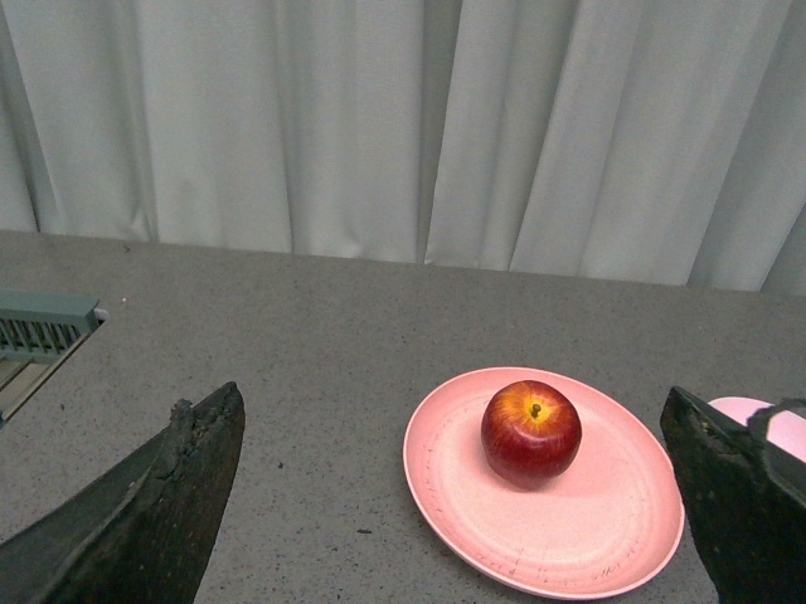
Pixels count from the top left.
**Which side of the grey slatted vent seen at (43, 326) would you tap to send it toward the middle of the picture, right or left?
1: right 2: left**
2

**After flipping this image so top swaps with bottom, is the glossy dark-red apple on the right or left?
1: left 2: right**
2

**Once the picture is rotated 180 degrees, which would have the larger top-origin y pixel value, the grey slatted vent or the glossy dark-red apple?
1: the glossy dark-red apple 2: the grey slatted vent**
2

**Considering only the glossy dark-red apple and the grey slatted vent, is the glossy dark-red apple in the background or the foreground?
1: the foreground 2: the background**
1

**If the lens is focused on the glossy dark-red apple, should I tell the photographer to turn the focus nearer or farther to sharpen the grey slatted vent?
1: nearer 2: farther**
2

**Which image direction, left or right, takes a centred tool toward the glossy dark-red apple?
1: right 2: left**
1

